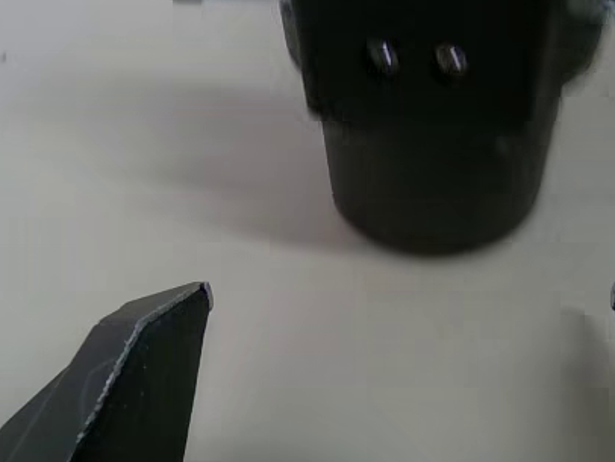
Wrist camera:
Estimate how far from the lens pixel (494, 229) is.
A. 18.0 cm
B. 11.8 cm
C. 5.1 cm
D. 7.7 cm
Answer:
B. 11.8 cm
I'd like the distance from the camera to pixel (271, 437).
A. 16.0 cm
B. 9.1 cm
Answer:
B. 9.1 cm
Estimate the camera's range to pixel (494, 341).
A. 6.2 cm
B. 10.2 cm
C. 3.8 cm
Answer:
B. 10.2 cm
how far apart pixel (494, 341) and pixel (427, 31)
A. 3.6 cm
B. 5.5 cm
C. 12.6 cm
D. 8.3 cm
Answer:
B. 5.5 cm
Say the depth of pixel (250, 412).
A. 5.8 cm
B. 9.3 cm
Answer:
B. 9.3 cm
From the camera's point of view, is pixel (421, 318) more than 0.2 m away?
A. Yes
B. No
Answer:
B. No
